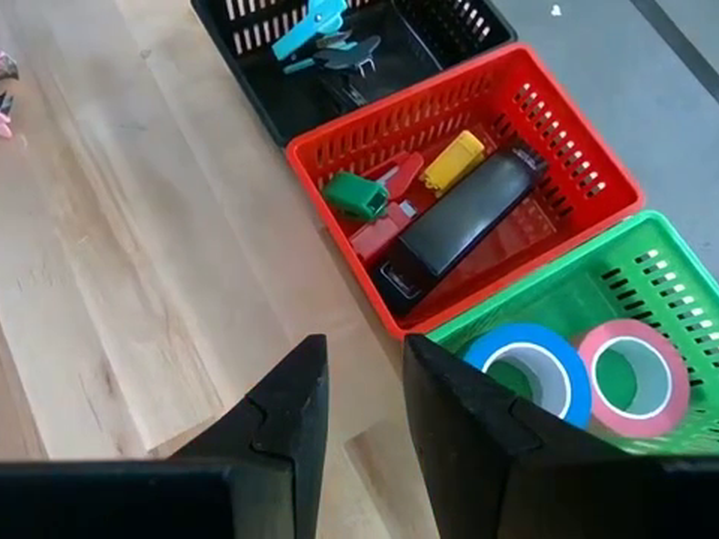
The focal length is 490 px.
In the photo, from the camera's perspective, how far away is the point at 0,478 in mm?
34

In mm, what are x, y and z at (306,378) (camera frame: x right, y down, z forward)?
(-9, 18, 82)

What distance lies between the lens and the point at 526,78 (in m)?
0.277

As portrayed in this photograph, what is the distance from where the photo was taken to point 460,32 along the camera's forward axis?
1.018 ft

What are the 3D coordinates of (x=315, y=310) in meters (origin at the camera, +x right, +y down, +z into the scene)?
(-0.025, 0.023, 0.273)

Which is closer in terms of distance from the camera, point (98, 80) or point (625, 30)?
point (98, 80)

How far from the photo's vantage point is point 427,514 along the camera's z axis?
24.9 centimetres

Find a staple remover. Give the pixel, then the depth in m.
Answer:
(319,30), 0.286 m

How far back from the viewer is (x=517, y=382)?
0.235 meters

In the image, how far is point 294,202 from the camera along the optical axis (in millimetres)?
291

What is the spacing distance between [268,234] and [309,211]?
0.028 m

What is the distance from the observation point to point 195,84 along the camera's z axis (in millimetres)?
306

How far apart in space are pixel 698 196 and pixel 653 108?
229 mm

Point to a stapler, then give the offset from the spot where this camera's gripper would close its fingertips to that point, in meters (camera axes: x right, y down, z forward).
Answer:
(463, 222), offset (0.047, -0.041, 0.129)

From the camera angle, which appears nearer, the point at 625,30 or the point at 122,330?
the point at 122,330

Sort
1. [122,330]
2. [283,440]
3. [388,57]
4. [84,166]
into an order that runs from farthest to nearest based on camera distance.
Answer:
[388,57] > [84,166] > [122,330] > [283,440]

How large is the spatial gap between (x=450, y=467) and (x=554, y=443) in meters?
0.022

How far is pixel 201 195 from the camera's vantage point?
0.284 meters

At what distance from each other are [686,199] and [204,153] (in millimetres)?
1148
